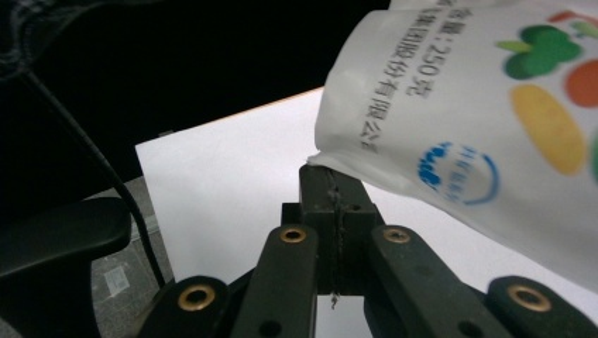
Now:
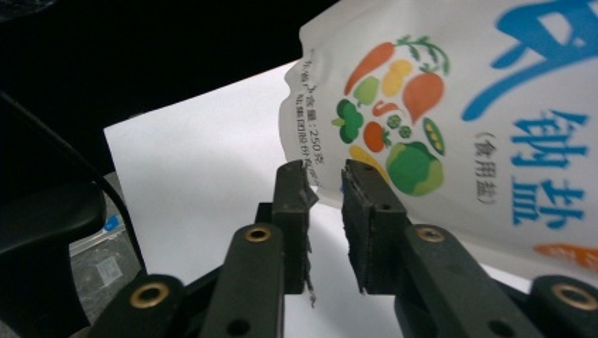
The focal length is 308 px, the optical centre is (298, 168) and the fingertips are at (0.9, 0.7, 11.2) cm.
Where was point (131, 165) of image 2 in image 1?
[162, 183]
